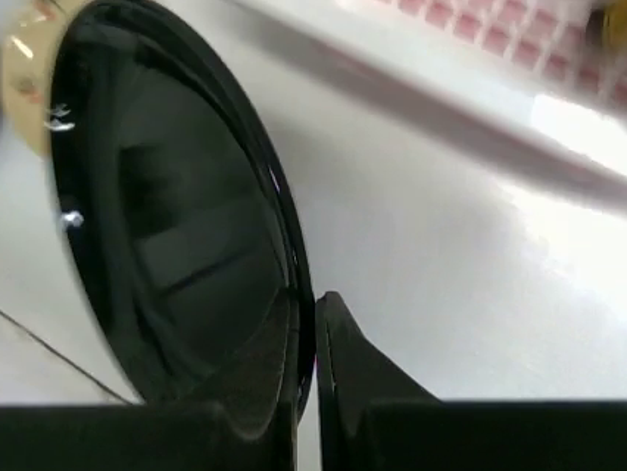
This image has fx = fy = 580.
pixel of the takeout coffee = Not in this picture.
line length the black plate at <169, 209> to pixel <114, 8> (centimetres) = 6.2
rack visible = Yes.
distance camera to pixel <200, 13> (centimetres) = 42.5
